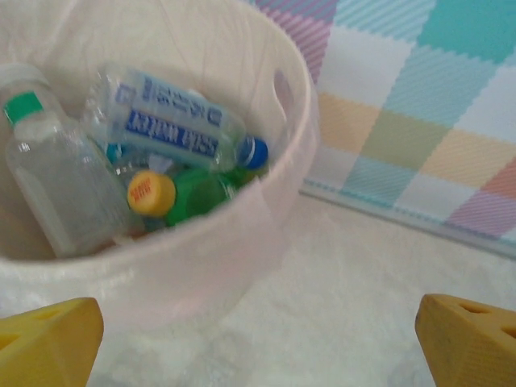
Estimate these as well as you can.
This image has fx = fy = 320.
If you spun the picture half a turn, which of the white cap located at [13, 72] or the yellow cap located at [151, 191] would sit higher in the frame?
The yellow cap.
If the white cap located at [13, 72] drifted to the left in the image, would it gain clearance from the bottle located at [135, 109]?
Yes.
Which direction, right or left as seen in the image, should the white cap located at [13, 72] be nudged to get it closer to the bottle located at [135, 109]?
Right.
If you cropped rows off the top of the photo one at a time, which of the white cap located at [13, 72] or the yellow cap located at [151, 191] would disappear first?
The white cap.
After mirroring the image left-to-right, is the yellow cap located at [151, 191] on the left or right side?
Right.
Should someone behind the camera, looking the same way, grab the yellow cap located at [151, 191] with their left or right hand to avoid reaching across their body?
Left.
